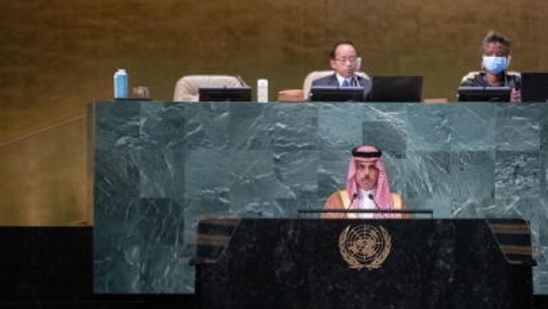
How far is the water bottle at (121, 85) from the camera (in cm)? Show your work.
Endpoints: (120, 68), (120, 99)
Real span ≈ 23.9 cm
Apparent span = 99 − 68 = 31 px
Focal length ≈ 3330 px
Distance from the camera = focal length × real span / apparent span = 3330 × 23.9 / 31 = 2567.3 cm
